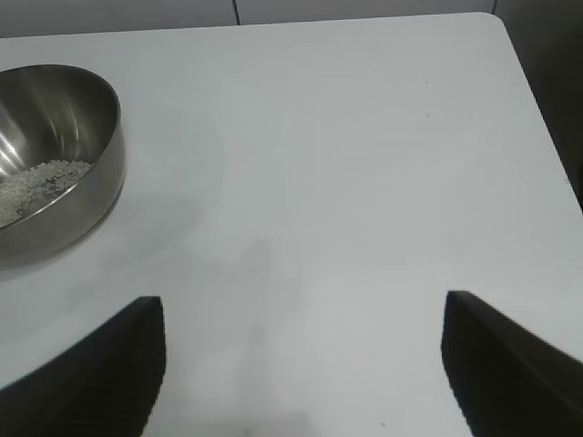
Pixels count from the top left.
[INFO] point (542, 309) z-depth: 35.2 cm
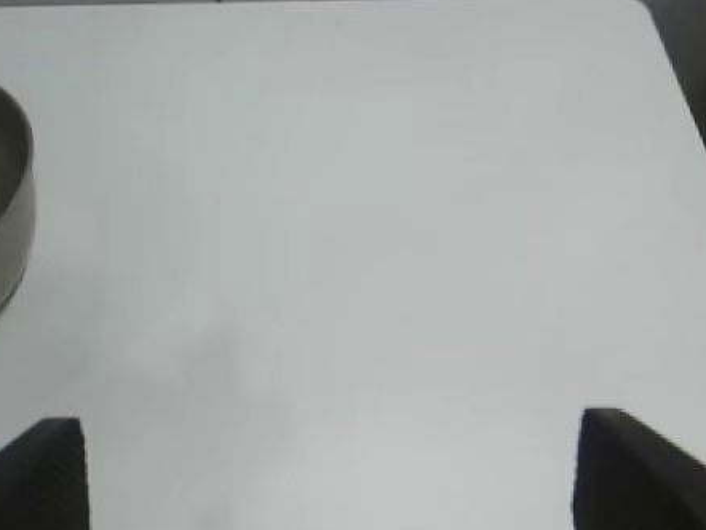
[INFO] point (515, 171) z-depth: 53.7 cm
